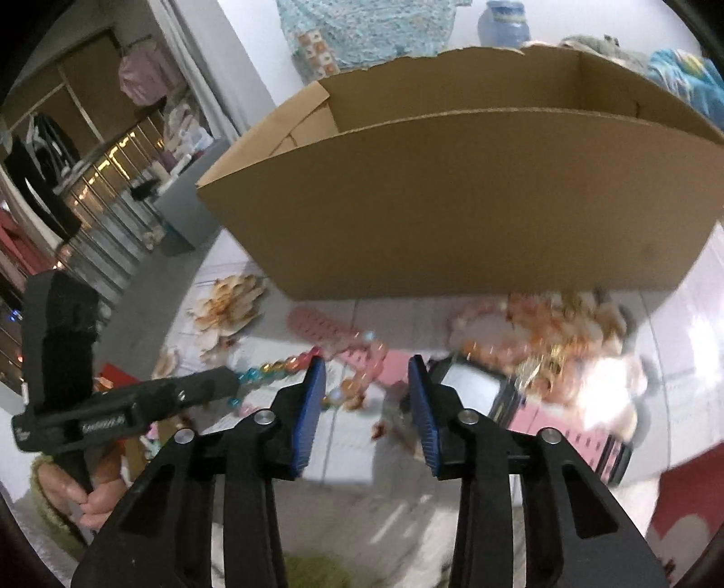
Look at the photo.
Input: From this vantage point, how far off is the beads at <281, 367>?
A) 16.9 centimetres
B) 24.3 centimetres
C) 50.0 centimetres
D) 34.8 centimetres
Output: A
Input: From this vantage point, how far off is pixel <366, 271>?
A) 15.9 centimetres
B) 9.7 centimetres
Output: A
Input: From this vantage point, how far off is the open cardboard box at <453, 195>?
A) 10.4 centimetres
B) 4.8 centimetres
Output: A
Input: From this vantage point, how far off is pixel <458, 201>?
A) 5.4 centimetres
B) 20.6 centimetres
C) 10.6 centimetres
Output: C
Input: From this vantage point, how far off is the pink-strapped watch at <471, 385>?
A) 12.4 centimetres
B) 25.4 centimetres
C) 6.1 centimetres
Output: A
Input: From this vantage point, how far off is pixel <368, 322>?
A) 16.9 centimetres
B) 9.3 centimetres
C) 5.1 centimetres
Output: A
